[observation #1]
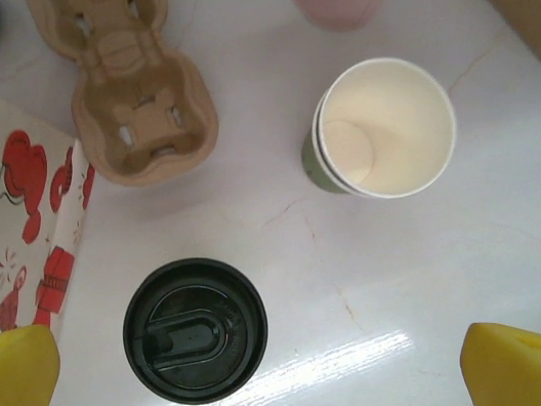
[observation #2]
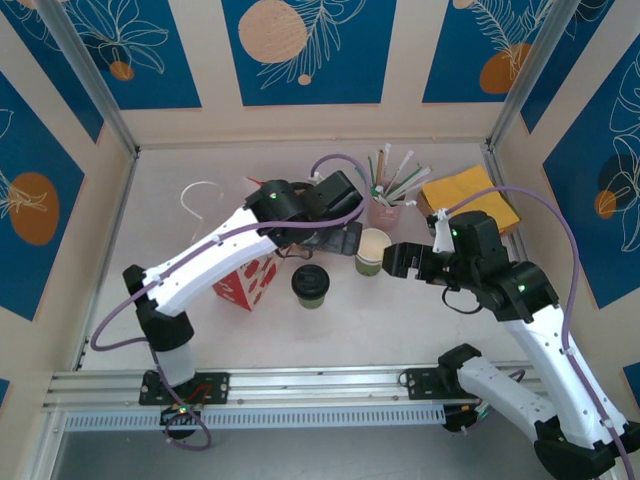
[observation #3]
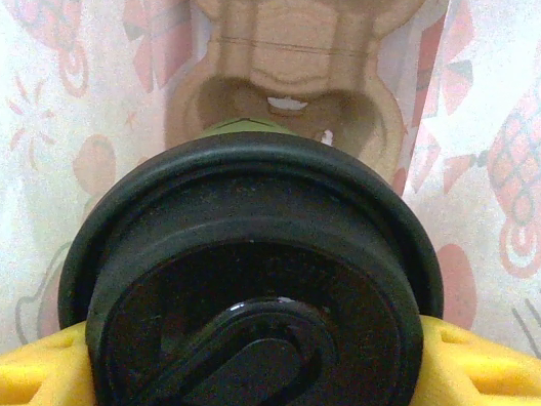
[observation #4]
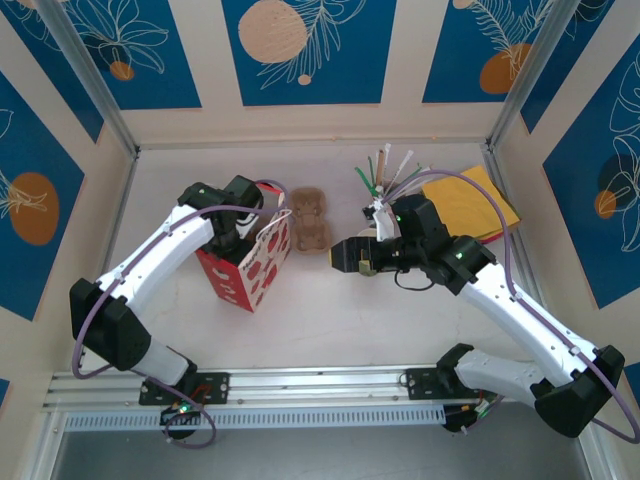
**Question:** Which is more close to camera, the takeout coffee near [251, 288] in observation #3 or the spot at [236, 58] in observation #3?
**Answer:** takeout coffee near [251, 288] in observation #3

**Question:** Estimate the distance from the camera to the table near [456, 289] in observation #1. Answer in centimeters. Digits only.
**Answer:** 38.5

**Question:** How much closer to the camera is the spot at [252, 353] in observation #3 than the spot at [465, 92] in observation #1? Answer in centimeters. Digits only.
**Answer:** 32.0

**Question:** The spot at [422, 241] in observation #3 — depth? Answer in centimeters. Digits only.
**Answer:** 9.1

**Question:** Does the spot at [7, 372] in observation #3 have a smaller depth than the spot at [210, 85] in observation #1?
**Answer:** Yes.

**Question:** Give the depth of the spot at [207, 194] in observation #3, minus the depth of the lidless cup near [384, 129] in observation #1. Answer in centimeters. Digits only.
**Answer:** -25.4

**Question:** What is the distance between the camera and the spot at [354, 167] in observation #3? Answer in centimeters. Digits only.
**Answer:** 8.3

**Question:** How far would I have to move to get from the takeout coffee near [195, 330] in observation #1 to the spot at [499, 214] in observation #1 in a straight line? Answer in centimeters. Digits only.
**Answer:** 31.3

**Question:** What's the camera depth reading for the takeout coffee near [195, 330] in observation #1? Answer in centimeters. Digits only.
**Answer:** 23.5

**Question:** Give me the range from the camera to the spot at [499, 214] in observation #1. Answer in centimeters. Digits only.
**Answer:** 39.3

